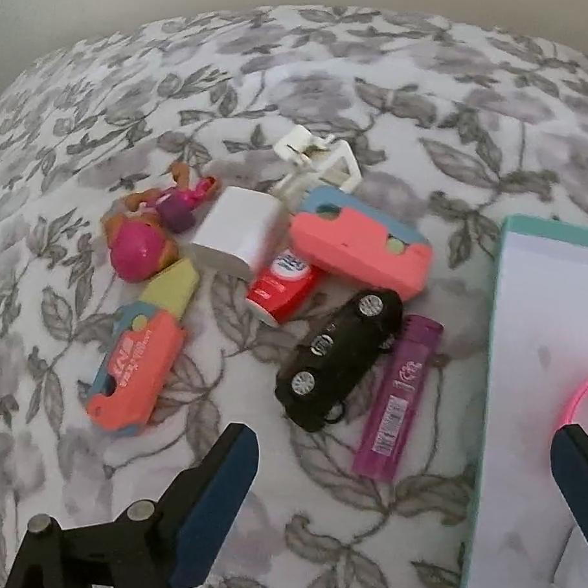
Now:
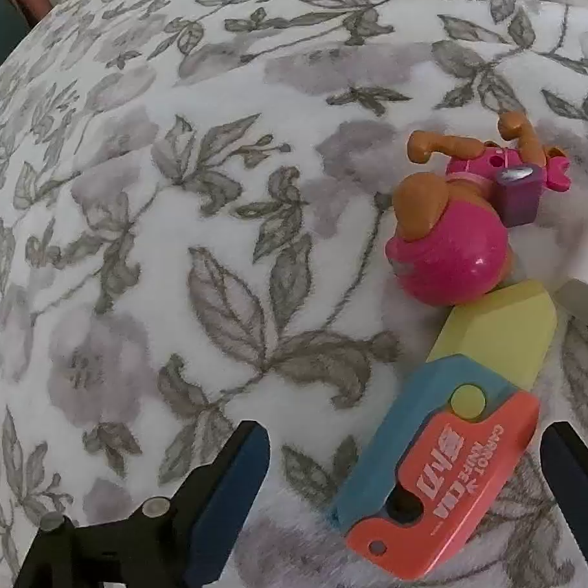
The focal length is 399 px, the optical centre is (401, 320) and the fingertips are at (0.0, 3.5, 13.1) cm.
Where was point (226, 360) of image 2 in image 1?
[55, 341]
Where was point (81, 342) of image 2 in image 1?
out of view
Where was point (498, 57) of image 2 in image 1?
[195, 131]
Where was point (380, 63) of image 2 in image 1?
[133, 159]
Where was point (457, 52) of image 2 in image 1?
[172, 137]
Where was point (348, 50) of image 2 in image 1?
[119, 155]
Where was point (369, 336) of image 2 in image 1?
[114, 310]
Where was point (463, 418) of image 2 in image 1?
[136, 332]
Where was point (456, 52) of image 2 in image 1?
[171, 137]
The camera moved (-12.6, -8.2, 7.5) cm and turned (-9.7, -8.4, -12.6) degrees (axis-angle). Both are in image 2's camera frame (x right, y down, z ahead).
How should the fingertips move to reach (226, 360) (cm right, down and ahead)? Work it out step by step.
Match in image 1: (55, 341)
Lens distortion: too large to triangulate
Depth ≈ 13.9 cm
Right of the camera ≈ -6.6 cm
Down from the camera ≈ 1.5 cm
From the fingertips = (right, down, depth) - fingertips = (-6.6, 1.5, 13.9) - (0.0, 3.5, 13.1) = (-6.6, -2.0, 0.8) cm
Would the fingertips close on that exact spot? no
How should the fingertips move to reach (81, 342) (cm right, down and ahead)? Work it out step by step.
Match in image 1: out of view, so can't triangulate
Depth ≈ 14.2 cm
Right of the camera ≈ -15.0 cm
Down from the camera ≈ 1.0 cm
From the fingertips = (right, down, depth) - fingertips = (-15.0, 1.0, 14.2) - (0.0, 3.5, 13.1) = (-15.0, -2.5, 1.1) cm
Would the fingertips close on that exact spot? no
